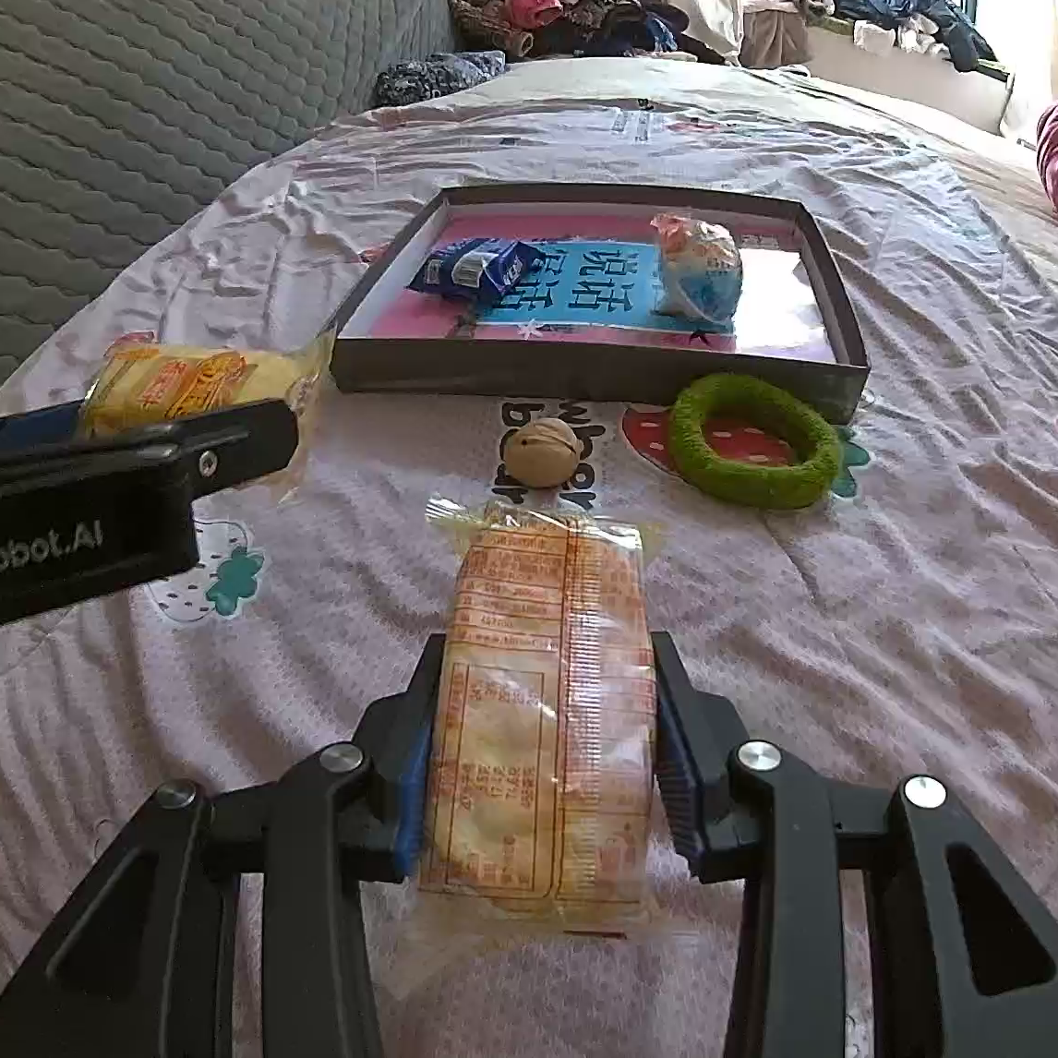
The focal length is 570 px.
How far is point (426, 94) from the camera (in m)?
0.97
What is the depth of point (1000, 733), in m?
0.15
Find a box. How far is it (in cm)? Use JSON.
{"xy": [437, 351], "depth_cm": 28.8}
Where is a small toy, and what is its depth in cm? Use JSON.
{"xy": [545, 451], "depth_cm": 24.7}
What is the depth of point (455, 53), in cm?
115.0
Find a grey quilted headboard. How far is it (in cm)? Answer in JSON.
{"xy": [170, 105], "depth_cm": 53.4}
